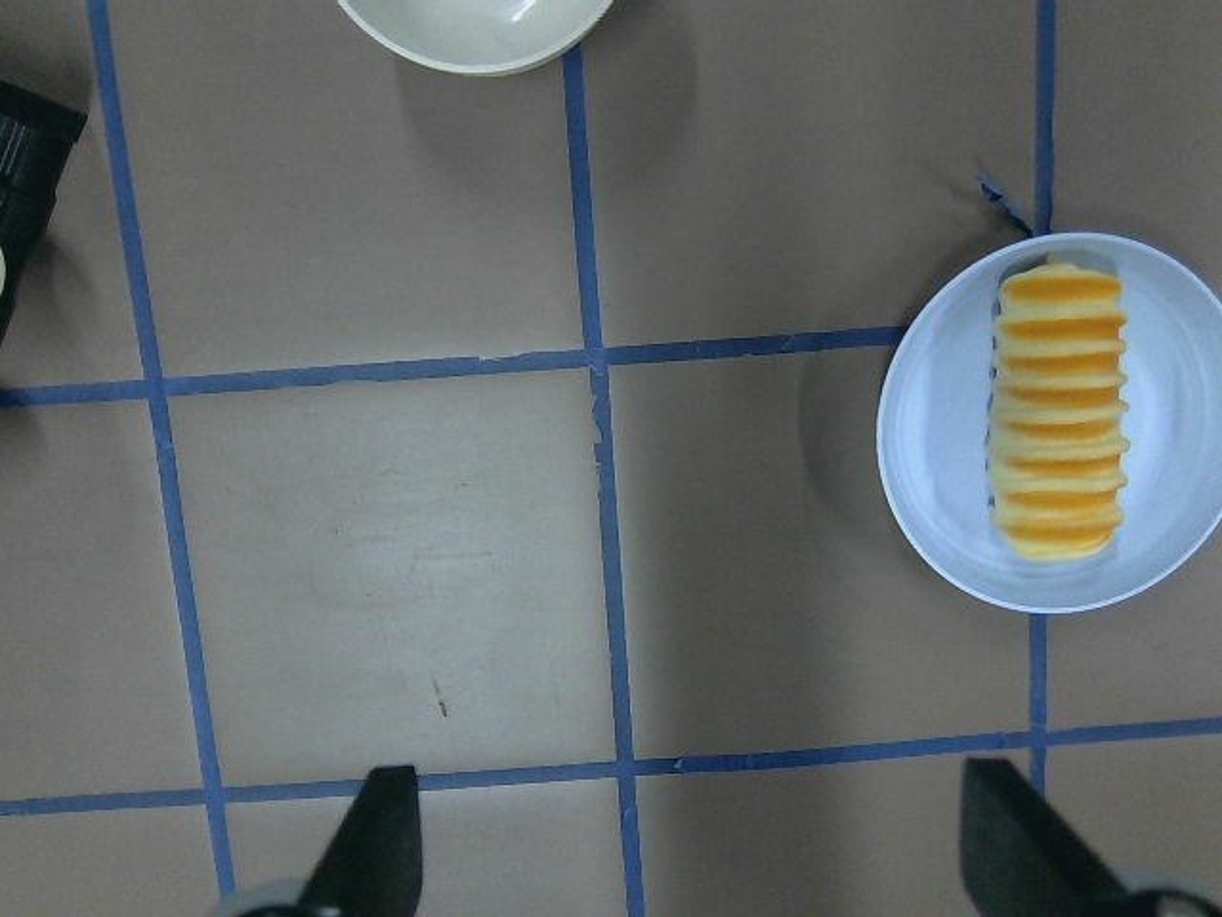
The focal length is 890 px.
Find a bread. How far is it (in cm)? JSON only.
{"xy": [1060, 440], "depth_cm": 44.5}
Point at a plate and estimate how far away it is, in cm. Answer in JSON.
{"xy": [936, 440], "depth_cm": 48.7}
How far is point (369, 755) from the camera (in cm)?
51.4
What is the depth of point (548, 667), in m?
0.507
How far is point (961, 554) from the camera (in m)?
0.489
